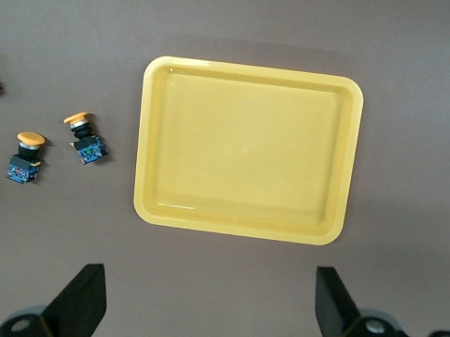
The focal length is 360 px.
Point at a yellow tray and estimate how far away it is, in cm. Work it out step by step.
Location: (249, 149)
Edge pixels: (138, 137), (352, 163)
Size in the image = √((352 - 138)² + (163 - 137)²) = 216 px
Actual size ≈ 33.1 cm
Depth = focal length · actual size / size in the image = 360 · 33.1 / 216 = 55.2 cm
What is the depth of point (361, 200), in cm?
58.0
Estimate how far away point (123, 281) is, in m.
0.618
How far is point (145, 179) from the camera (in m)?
0.566
